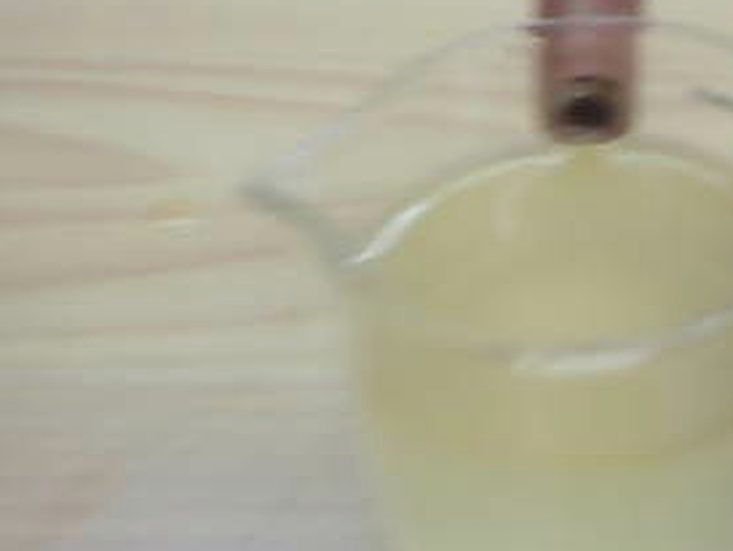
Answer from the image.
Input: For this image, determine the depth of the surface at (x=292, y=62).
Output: ~25.8 centimetres.
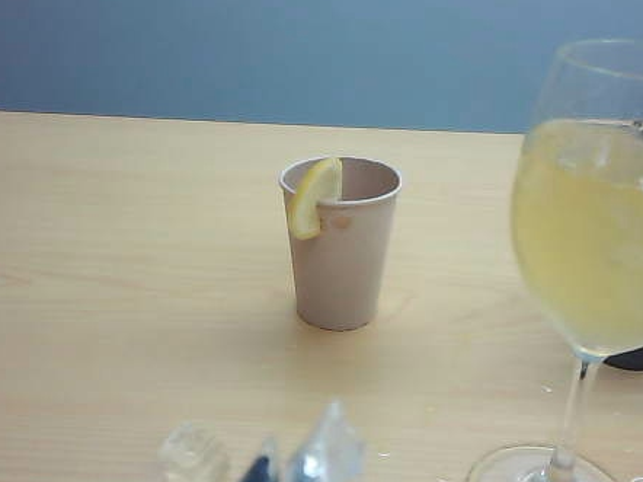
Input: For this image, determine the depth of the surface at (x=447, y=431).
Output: ~34.2 centimetres.
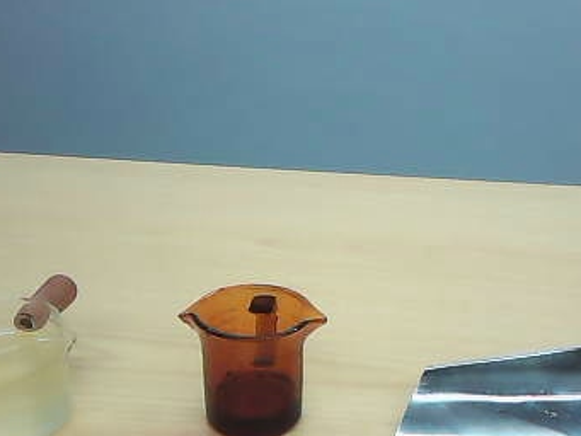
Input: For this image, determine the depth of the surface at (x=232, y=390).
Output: ~37.4 centimetres.
